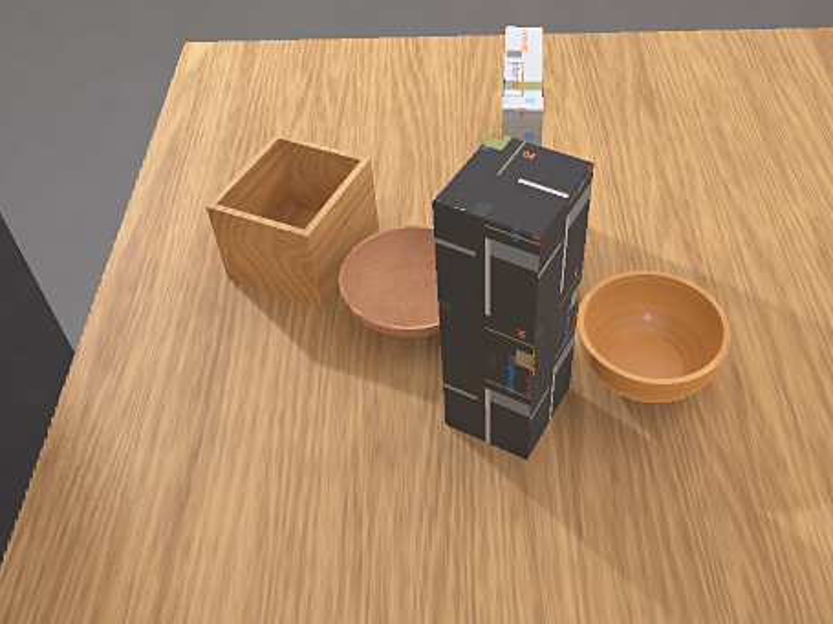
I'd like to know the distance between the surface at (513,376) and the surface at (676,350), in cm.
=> 14.2
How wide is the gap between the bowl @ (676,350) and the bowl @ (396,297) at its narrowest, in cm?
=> 6.4
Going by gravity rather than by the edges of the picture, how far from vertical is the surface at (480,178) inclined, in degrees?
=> 90
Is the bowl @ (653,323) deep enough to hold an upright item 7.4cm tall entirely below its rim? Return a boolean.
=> false
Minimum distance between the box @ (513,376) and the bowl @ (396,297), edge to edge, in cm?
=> 2.2
